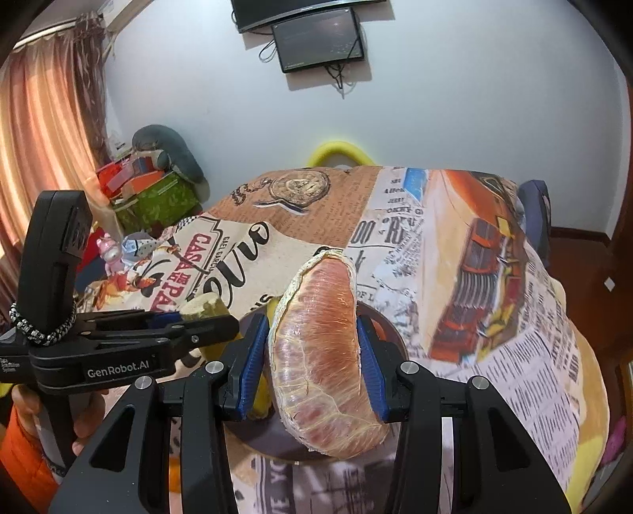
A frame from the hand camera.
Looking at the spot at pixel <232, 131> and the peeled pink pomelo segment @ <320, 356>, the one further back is the spot at pixel <232, 131>.
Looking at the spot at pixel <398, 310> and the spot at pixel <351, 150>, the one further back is the spot at pixel <351, 150>.
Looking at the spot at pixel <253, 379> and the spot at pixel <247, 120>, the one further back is the spot at pixel <247, 120>.
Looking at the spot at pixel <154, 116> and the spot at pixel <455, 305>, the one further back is the spot at pixel <154, 116>.
